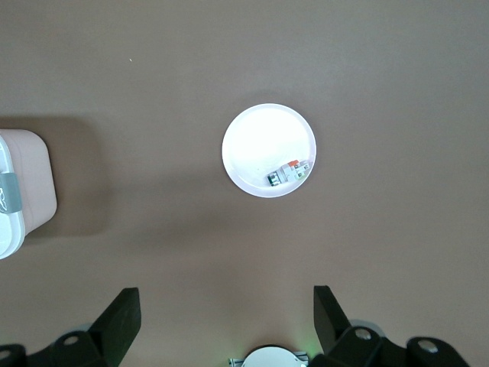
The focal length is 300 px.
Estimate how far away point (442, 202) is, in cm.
61.0
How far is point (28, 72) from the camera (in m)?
0.577
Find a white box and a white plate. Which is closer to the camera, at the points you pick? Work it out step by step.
White box: pixel (26, 175), depth ≈ 51.9 cm
White plate: pixel (269, 135), depth ≈ 58.8 cm
Comparison: 51.9 < 58.8
Answer: white box
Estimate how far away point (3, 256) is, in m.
0.498
